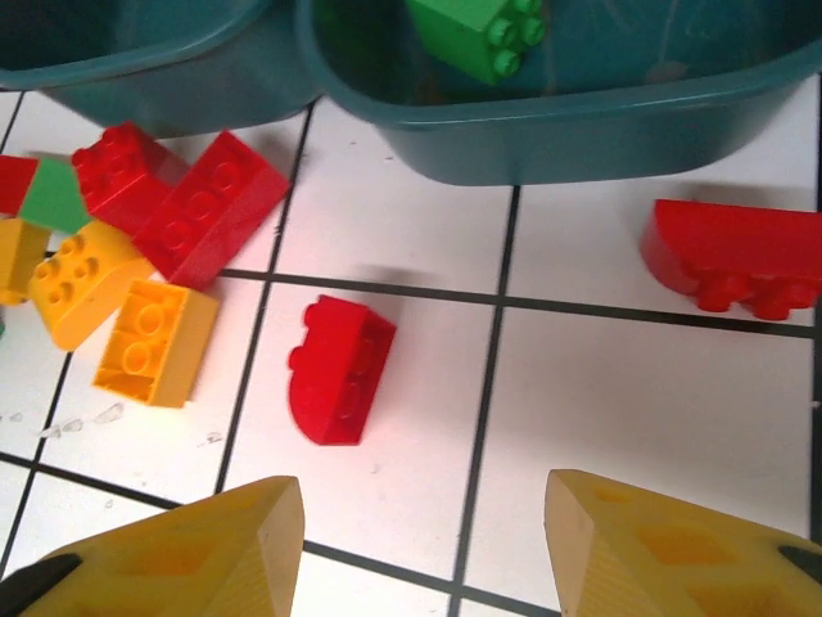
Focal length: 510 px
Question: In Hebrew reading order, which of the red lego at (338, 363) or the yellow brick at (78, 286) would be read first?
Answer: the red lego

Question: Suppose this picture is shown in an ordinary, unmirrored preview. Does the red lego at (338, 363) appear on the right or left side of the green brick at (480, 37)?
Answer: left

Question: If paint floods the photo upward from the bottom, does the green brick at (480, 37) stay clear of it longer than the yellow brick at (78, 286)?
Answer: yes

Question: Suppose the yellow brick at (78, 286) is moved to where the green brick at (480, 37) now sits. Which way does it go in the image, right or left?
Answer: right

